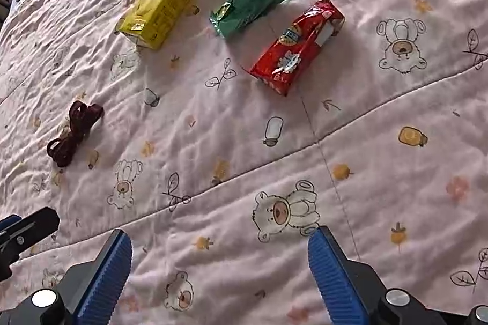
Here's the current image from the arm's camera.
Input: To grasp the red candy wrapper located at (292, 52), what opening width is needed?
(A) 6.3 centimetres (B) 3.6 centimetres
Output: B
Input: Let me know the depth of the red candy wrapper located at (292, 52).
(A) 44.5 centimetres (B) 69.9 centimetres (C) 28.3 centimetres (D) 109.8 centimetres
Output: C
